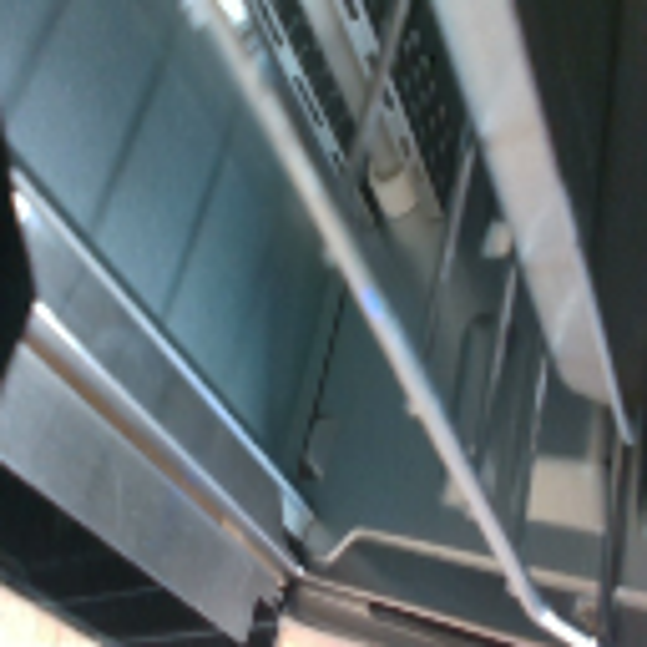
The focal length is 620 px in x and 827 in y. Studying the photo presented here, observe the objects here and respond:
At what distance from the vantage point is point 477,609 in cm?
14.8

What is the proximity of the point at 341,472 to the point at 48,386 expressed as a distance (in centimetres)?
8.2

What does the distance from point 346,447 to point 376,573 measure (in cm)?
2.8

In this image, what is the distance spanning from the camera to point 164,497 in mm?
140

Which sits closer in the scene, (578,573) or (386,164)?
(578,573)

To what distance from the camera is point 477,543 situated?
0.496ft

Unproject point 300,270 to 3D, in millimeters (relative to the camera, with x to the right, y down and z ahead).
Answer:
(-7, -12, 187)

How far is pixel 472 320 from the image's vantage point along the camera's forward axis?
0.175 metres

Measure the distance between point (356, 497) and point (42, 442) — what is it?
82 mm

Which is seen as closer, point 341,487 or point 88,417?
point 88,417

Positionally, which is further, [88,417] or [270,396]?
[270,396]

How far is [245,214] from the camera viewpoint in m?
0.167

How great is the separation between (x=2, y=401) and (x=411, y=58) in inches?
5.14

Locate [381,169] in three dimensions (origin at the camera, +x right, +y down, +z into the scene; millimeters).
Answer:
(19, -38, 205)

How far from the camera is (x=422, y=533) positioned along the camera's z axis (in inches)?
6.21

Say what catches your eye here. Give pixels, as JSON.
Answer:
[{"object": "oven tray", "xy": [371, 300]}]

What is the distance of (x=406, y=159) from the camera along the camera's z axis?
0.194 meters

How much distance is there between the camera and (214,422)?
0.146 metres
